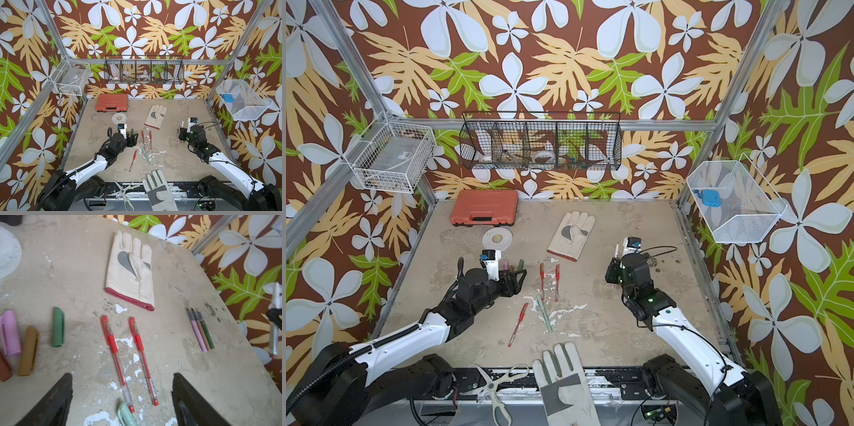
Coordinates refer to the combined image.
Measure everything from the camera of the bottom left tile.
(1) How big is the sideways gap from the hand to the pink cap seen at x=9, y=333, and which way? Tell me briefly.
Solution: Maybe 5.5 in left.
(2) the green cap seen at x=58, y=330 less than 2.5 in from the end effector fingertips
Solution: no
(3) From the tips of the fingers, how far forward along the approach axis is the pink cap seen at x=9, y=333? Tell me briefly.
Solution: The pink cap seen at x=9, y=333: 3.2 in.
